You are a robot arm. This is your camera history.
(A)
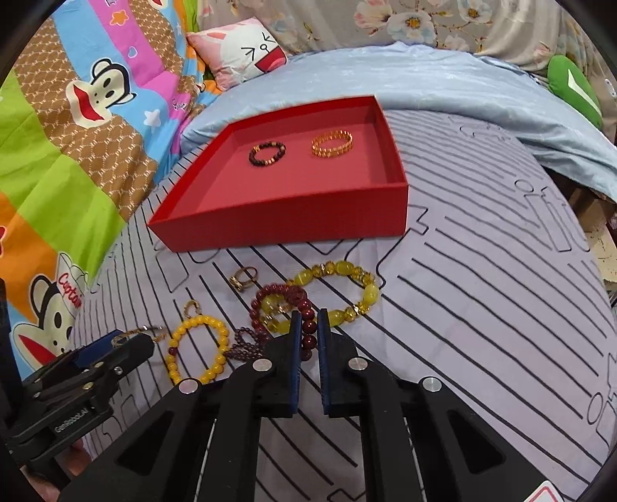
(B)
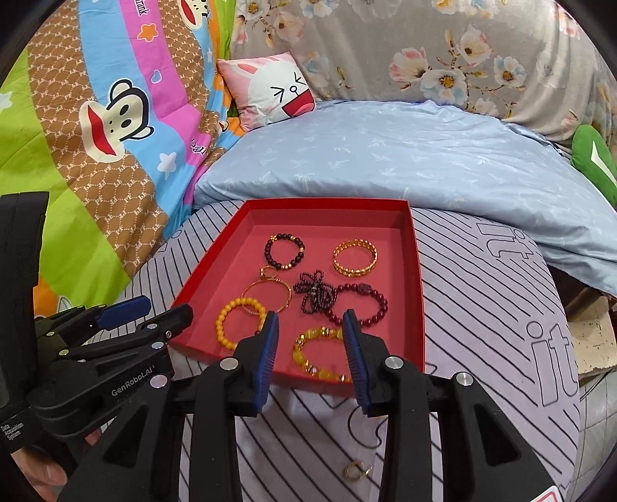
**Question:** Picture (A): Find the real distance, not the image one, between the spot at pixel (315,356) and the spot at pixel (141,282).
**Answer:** 8.7 in

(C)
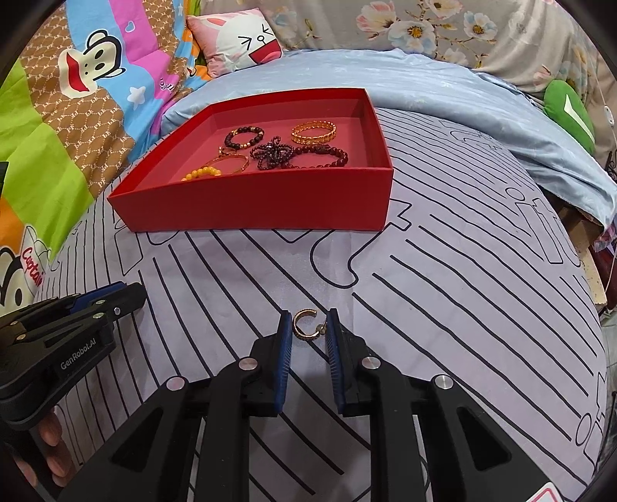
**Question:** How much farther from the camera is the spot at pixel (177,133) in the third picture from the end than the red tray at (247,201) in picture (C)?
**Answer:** 12.2 in

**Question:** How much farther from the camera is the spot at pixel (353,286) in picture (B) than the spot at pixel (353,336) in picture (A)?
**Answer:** 4.5 in

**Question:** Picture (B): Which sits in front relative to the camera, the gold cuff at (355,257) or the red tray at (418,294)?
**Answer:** the red tray

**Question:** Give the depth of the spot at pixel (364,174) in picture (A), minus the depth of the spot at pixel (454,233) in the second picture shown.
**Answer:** -2.6 in

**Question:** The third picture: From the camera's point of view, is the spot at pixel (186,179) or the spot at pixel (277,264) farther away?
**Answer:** the spot at pixel (186,179)

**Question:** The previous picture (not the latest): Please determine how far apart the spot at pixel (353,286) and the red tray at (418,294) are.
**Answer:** 3.2 in

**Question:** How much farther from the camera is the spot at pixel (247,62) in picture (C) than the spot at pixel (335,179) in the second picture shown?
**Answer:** 10.8 in

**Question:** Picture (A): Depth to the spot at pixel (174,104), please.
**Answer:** 18.3 in

